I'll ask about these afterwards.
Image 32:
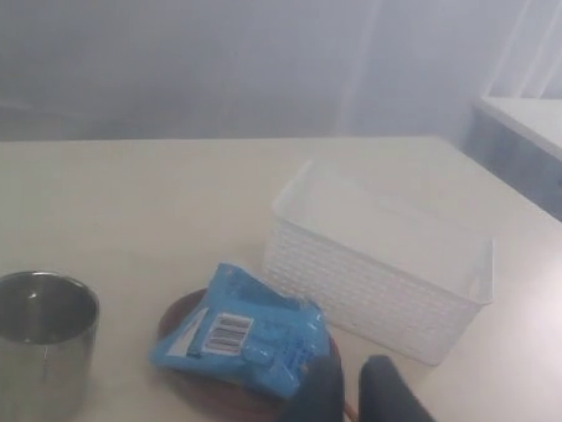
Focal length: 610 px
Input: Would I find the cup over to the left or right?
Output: left
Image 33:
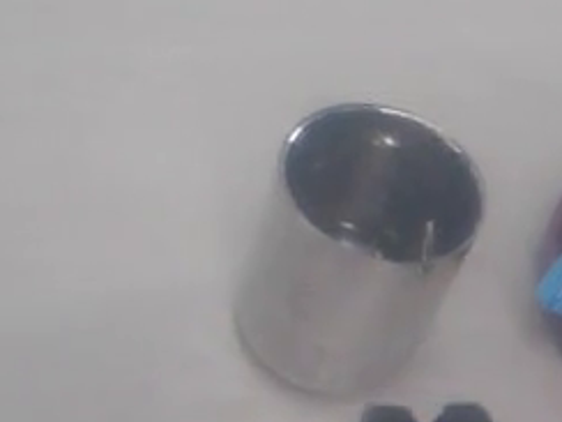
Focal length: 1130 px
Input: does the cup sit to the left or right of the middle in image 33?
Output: right
